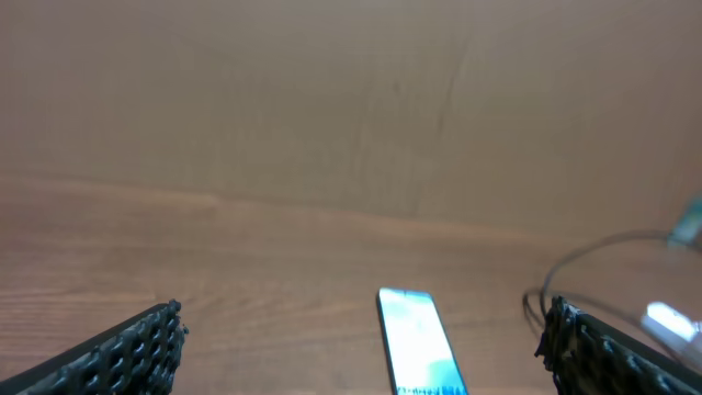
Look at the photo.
Q1. How far away from the viewer does the spot at (234,365) sit? In inches, please. Digits only.
A1. 13.2

Q2. How far away from the viewer does the spot at (641,263) sit? In inches, please. Digits only.
A2. 28.9

Q3. How far away from the viewer does the spot at (99,42) sit? In inches, please. Digits only.
A3. 19.8

Q4. How far away from the viewer does the spot at (139,280) sit? In inches, please. Digits only.
A4. 16.0

